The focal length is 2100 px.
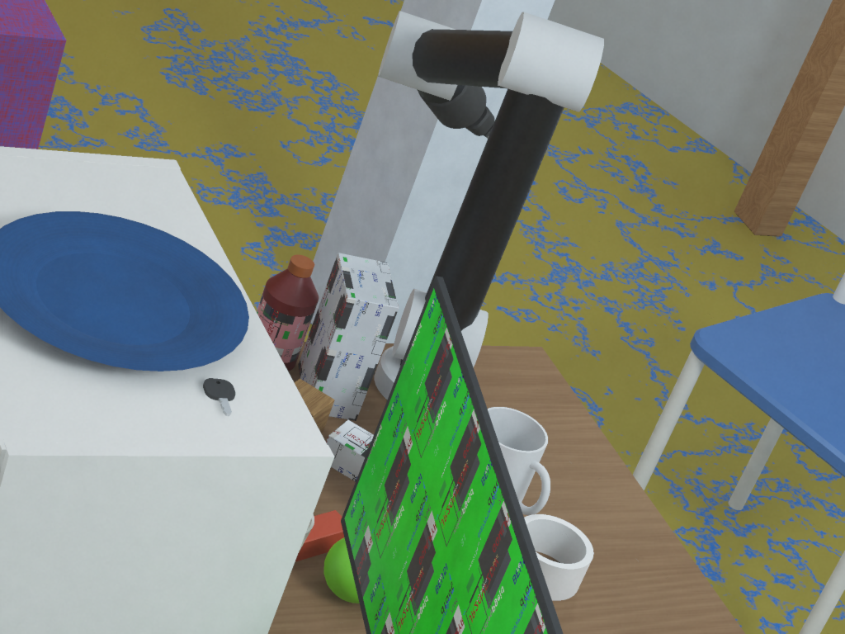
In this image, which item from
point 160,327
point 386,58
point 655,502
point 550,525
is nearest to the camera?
point 160,327

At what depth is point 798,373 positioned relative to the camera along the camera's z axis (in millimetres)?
3300

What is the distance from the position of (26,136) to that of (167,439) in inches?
77.73

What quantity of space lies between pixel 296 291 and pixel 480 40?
0.371 meters

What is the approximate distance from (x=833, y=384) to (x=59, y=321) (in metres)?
1.888

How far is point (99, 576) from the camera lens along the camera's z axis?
1.633 meters

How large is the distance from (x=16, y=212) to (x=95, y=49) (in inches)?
107.63

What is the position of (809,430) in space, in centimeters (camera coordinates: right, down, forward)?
(58.4, 17.1, 317.0)

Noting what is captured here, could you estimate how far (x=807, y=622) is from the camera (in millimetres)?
3240

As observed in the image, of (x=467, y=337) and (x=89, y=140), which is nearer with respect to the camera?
(x=467, y=337)

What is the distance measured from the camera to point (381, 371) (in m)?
2.598

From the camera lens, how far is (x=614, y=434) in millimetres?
3861

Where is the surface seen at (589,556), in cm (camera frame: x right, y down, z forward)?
(18.9, 27.2, 237.8)

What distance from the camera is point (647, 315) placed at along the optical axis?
14.029 feet

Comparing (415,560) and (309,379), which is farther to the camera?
(309,379)

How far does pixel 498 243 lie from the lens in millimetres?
2478

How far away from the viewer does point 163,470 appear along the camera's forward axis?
1.591 metres

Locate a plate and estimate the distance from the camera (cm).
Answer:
(118,291), 174.0 cm

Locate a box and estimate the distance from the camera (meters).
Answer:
(349, 332), 2.462 meters
